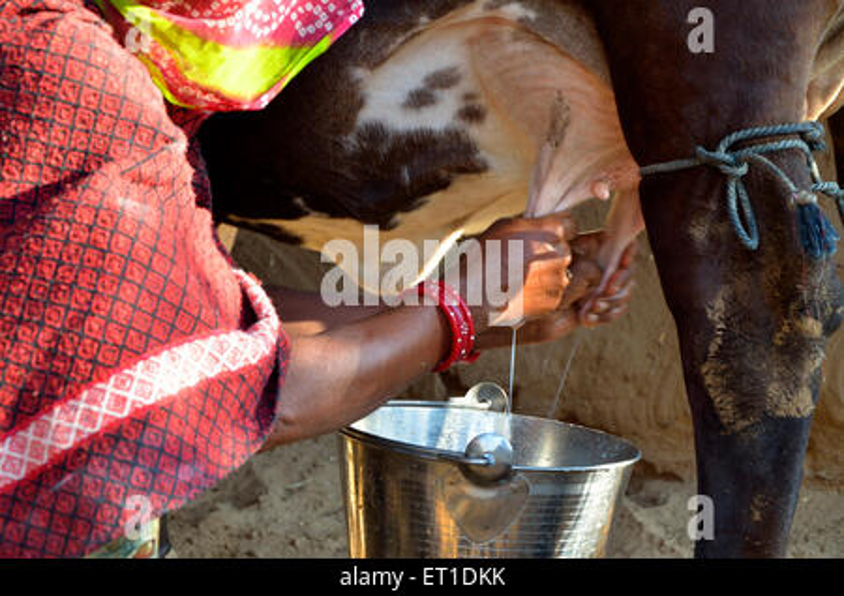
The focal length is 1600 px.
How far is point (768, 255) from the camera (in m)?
1.37
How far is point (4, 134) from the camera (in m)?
1.15
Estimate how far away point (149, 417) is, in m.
1.14
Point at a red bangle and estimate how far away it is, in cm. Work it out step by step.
Location: (454, 323)
Edge pixels: (437, 282), (466, 360)
Span in the image = √((466 - 437)² + (360 - 282)²) = 83 px
Real span ≈ 6.9 cm
Distance from the camera = focal length × real span / span in the image = 1600 × 6.9 / 83 = 133.0 cm
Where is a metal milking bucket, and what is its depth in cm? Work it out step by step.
Location: (479, 482)
Edge pixels: (344, 475), (625, 486)
Span in the image = √((625 - 344)² + (486 - 475)²) = 281 px
Real span ≈ 27.0 cm
Distance from the camera = focal length × real span / span in the image = 1600 × 27.0 / 281 = 153.7 cm
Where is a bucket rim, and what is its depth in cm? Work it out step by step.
Location: (447, 452)
Edge pixels: (346, 426), (638, 456)
Span in the image = √((638 - 346)² + (456 - 426)²) = 294 px
Real span ≈ 27.2 cm
Distance from the camera = focal length × real span / span in the image = 1600 × 27.2 / 294 = 148.0 cm
